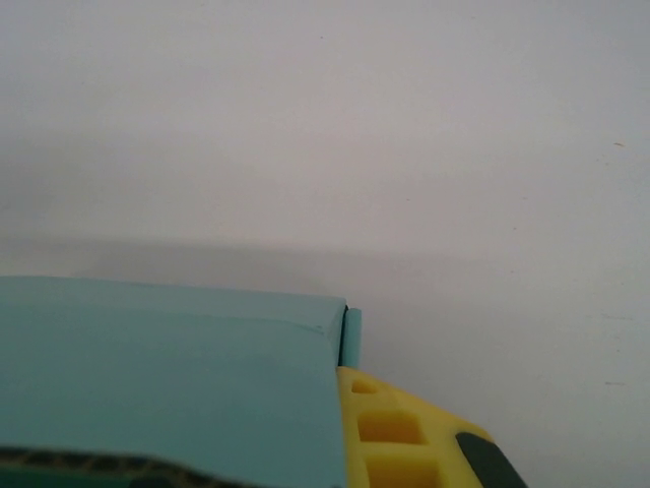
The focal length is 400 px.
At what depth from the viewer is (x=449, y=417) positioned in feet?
0.224

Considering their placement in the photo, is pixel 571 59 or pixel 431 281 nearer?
pixel 431 281

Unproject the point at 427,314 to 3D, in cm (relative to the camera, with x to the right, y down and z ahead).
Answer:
(4.8, 3.4, 19.3)

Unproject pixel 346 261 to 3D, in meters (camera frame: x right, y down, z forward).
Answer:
(0.010, 0.010, 0.211)

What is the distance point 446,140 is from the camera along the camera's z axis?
0.262 metres

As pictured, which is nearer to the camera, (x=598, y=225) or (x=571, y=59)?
(x=598, y=225)

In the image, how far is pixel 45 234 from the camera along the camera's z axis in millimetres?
229

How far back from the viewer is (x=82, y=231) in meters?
0.229

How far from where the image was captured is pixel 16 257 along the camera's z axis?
220mm

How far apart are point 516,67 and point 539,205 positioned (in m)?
0.142

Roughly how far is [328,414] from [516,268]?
0.167 m

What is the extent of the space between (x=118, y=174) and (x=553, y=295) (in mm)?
264

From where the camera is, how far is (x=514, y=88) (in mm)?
292

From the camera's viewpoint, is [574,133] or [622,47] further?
[622,47]

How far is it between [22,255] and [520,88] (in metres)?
0.344

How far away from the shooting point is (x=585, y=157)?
0.250 metres

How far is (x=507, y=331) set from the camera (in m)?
0.186

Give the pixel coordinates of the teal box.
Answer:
(174, 377)
